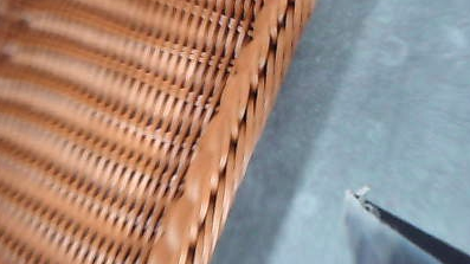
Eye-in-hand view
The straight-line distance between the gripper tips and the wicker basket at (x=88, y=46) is 6.8 inches.
